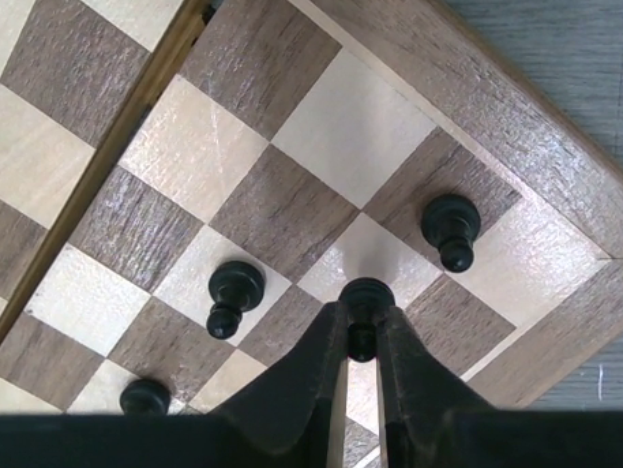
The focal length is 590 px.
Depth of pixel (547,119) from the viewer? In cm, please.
Approximately 14.1cm.
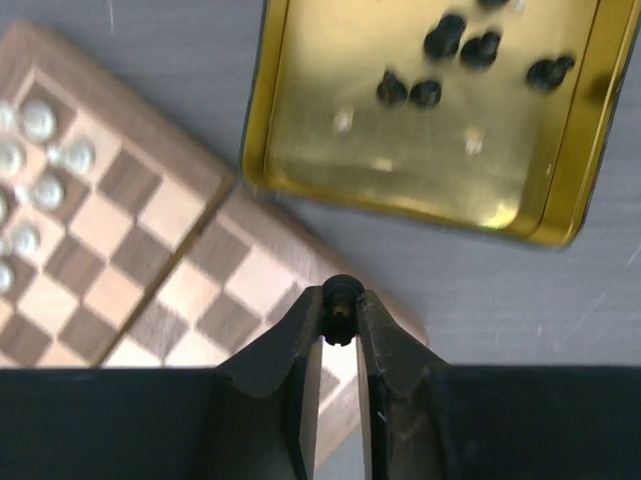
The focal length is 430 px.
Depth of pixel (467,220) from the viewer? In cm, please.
Approximately 25.5cm.
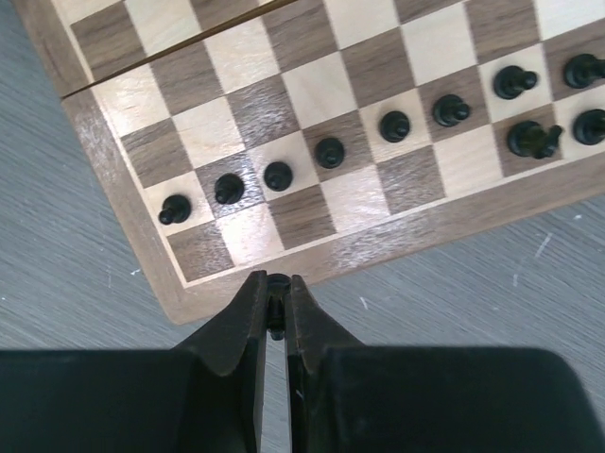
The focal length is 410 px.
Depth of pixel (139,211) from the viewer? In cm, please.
Approximately 22.5cm.
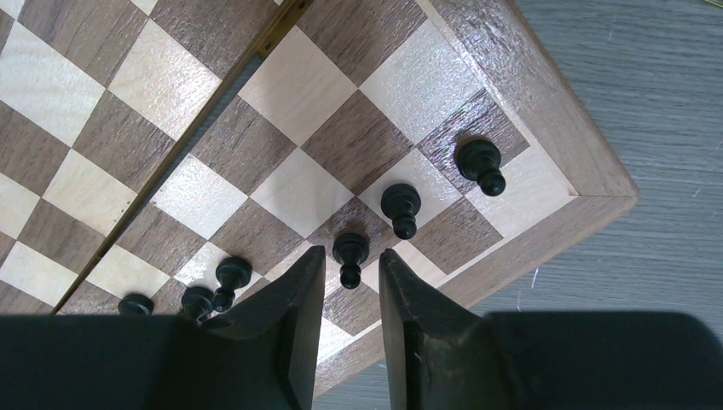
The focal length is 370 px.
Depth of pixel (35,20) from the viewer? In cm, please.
Approximately 11.5cm.
